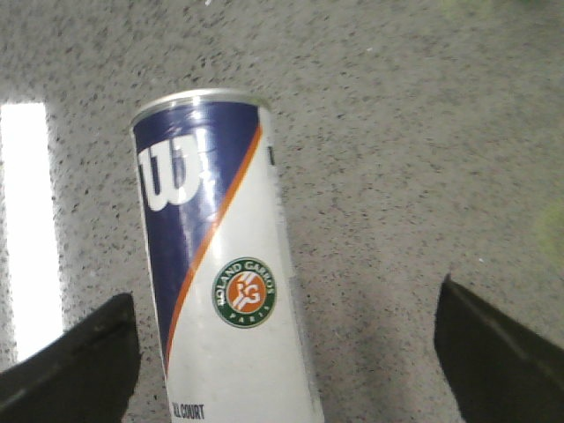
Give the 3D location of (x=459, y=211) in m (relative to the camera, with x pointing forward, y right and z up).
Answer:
(0.321, 0.133, -0.008)

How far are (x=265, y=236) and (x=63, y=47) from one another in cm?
17.0

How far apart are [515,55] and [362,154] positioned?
0.17m

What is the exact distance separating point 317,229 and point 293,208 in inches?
0.85

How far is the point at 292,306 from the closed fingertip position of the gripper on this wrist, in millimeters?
87

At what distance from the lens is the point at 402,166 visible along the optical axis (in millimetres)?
313

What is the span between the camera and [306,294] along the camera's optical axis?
27.4cm

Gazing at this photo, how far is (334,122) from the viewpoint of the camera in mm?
302

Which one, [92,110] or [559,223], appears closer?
[92,110]

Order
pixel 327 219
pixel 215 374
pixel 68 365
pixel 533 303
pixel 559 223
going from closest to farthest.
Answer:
pixel 68 365 < pixel 215 374 < pixel 327 219 < pixel 533 303 < pixel 559 223

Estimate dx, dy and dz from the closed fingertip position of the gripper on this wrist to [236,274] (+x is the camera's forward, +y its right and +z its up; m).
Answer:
(0.071, -0.021, 0.000)

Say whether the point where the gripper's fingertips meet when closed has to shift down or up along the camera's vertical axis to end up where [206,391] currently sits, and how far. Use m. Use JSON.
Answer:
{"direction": "down", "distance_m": 0.048}

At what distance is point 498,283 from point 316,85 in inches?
7.68

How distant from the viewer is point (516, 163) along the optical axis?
1.135ft

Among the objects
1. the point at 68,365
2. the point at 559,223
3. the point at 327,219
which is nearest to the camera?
the point at 68,365

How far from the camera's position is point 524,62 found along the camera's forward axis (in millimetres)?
367

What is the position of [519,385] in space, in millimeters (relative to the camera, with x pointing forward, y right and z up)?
(79, 43, -33)

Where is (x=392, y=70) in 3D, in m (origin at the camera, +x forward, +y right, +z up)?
(0.325, 0.084, 0.098)

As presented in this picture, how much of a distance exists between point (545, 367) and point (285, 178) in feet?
0.71

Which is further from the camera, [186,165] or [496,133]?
[496,133]

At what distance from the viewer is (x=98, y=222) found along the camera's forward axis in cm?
24.5

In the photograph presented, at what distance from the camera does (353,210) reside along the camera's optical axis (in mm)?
295

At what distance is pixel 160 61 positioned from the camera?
27.2cm

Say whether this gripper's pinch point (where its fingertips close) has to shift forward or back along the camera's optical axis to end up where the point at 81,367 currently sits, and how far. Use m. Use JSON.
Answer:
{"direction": "back", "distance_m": 0.032}

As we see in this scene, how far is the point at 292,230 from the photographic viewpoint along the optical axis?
27.8 centimetres

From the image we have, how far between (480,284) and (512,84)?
168 mm

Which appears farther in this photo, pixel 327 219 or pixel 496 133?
pixel 496 133
